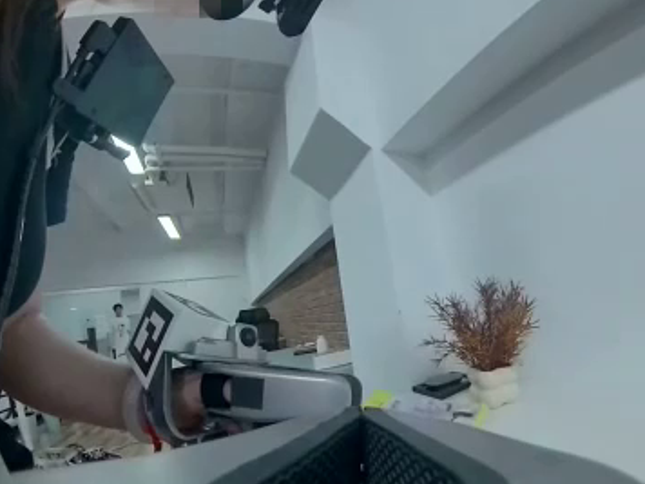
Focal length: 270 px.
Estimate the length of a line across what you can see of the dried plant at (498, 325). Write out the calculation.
Actual size ≈ 20.2 cm
Opposite edges: (437, 320), (535, 328)
Size in pixels = √((535 − 437)² + (328 − 320)²) = 98 px
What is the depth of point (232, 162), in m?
3.182
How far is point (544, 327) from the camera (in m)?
0.567
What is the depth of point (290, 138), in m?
1.124
